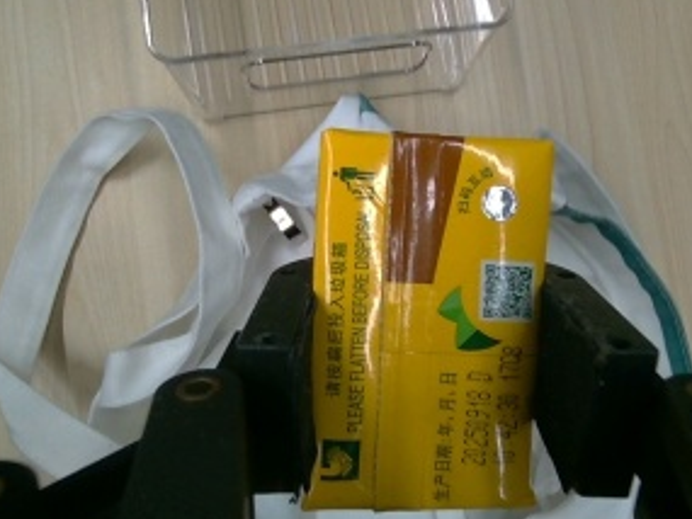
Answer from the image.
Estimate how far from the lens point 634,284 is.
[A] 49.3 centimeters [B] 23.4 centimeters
[B] 23.4 centimeters
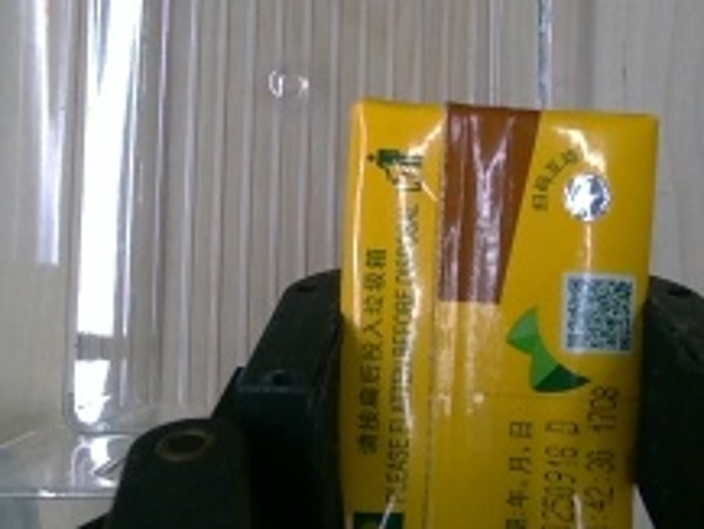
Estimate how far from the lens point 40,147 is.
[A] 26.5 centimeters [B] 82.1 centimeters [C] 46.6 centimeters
[A] 26.5 centimeters
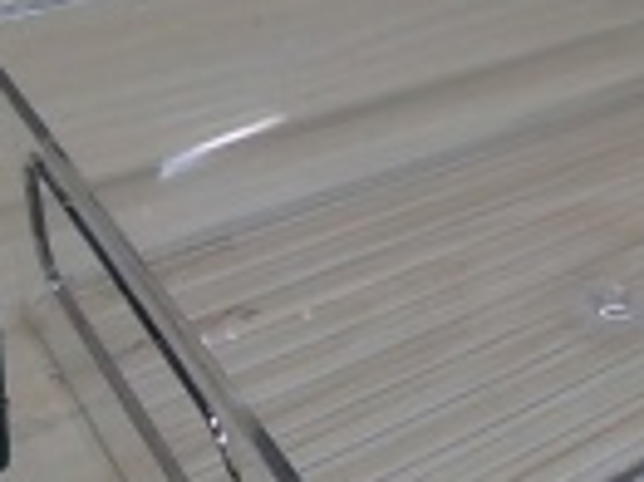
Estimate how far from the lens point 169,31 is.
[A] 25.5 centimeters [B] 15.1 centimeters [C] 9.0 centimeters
[A] 25.5 centimeters
